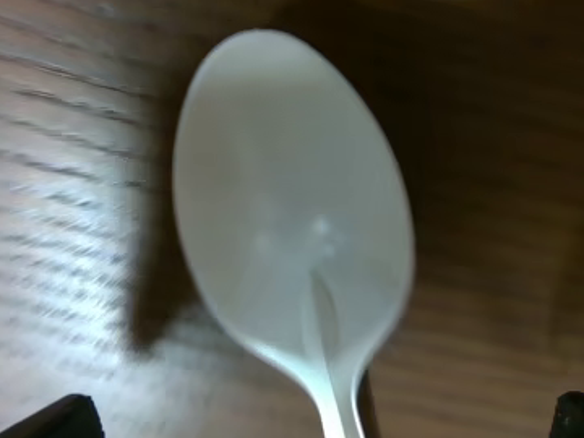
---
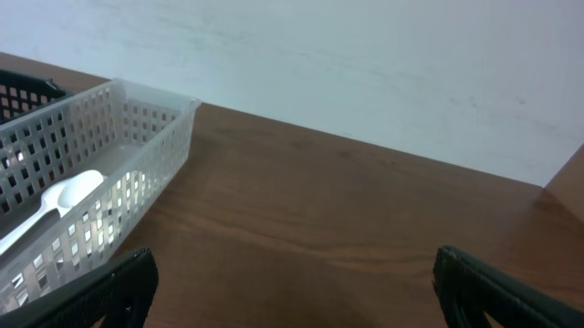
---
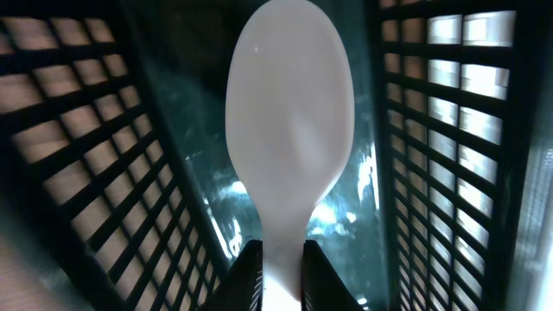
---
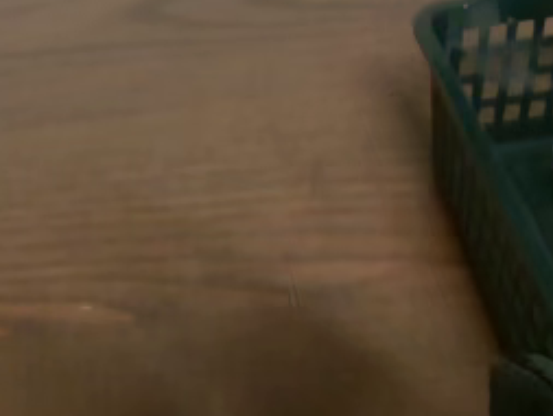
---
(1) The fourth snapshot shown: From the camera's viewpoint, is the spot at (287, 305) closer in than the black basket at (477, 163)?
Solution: nope
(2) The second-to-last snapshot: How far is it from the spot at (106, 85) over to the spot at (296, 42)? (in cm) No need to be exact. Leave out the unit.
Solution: 7
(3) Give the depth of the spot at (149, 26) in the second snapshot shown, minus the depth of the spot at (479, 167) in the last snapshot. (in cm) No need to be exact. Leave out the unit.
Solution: 27
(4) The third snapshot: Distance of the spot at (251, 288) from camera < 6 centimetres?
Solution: nope
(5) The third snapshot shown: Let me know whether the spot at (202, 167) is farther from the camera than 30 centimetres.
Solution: nope
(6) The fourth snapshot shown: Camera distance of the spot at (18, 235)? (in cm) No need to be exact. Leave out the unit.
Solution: 36
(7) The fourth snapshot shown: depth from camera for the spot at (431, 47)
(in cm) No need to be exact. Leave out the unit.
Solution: 31
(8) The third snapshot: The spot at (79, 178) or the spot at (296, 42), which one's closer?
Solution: spot at (79, 178)
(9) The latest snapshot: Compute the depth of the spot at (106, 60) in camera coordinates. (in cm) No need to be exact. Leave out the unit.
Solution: 45
